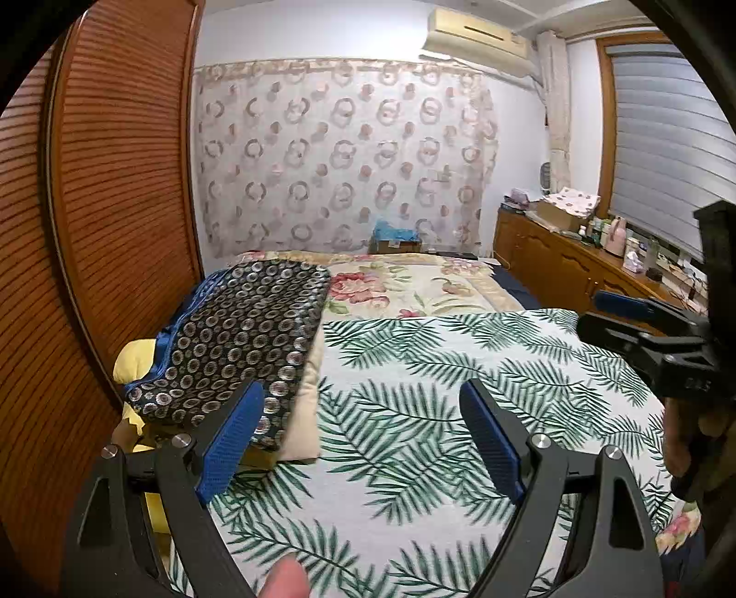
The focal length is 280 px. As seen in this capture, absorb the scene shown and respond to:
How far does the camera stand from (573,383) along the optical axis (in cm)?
31.3

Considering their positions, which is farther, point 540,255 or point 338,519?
point 540,255

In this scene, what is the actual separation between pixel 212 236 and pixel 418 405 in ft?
7.296

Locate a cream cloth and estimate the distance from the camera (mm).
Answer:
[303,414], 258 mm

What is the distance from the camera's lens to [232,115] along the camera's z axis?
1.561 meters

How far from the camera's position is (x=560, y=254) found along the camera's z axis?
1.387 m

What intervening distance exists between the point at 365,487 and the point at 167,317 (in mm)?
1008

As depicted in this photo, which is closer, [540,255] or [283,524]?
[283,524]

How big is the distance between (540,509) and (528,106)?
2622mm

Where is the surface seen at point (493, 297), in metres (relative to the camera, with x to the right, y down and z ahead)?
(0.581, -0.043, 1.149)

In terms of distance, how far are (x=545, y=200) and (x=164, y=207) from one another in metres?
2.147

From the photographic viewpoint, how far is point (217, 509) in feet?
0.557

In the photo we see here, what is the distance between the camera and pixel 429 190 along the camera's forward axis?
1956mm

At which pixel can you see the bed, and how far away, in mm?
(515, 295), 1189 mm

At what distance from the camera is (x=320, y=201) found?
6.424 ft

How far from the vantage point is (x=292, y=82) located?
149.1 cm

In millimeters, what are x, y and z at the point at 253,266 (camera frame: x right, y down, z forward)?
(-159, -61, 398)

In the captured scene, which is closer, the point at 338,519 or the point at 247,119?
the point at 338,519

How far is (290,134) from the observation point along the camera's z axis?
1.691 metres
